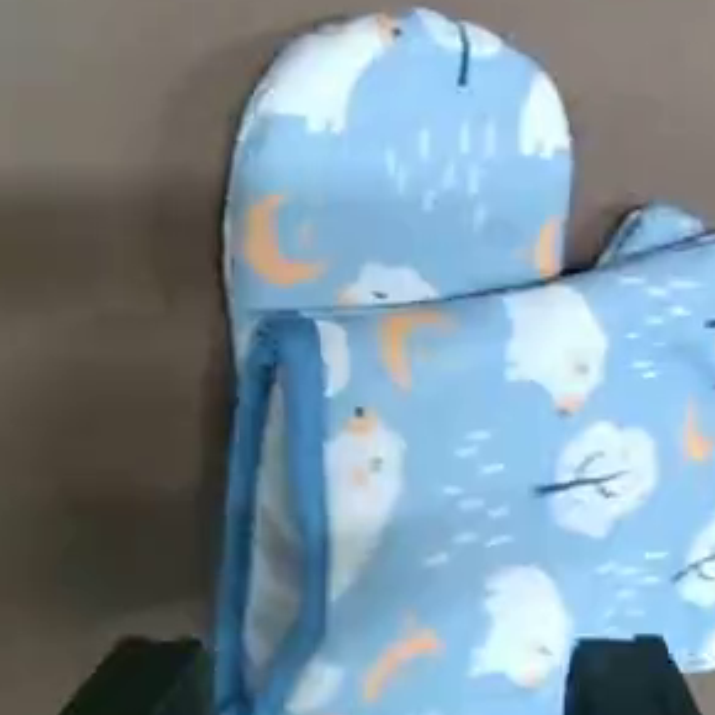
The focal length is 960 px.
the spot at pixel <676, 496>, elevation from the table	0.04 m.
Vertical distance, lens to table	0.26 m.
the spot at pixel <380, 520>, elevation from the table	0.05 m.
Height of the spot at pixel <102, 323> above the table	0.00 m.
